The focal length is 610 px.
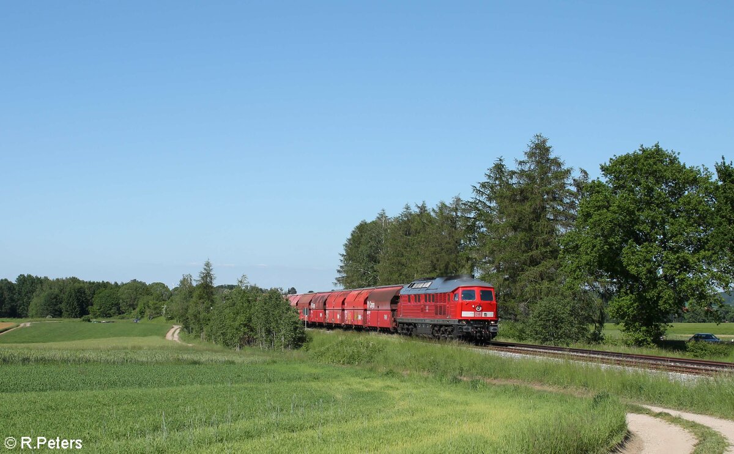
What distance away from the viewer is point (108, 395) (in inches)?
901

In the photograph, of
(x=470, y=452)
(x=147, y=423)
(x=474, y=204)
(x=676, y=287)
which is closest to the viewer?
(x=470, y=452)

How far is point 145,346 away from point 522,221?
3989 centimetres

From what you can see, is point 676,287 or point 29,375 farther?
point 676,287

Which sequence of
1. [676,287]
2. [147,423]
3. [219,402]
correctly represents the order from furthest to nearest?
[676,287] → [219,402] → [147,423]

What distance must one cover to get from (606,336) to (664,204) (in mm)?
16548

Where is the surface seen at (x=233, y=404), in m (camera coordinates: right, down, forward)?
(-4.52, 6.01, 20.58)

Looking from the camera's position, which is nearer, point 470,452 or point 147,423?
point 470,452

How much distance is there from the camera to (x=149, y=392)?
24.2 meters

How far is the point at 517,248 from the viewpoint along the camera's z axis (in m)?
57.8

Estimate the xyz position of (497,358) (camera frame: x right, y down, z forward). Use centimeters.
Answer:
(636, 639, 2962)

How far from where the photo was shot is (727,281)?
37844 mm

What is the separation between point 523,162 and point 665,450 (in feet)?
158

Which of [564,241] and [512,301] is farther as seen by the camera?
[512,301]

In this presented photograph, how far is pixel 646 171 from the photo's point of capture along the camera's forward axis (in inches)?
1646

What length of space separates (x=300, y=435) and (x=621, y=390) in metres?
13.7

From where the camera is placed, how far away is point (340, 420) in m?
17.3

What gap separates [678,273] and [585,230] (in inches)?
268

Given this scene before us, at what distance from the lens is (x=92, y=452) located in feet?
43.9

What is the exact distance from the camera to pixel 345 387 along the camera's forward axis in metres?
26.2

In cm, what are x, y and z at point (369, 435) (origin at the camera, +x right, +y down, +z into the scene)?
(5, 502, 1466)

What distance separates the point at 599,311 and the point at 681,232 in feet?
54.8

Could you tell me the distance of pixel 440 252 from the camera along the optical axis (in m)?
76.8
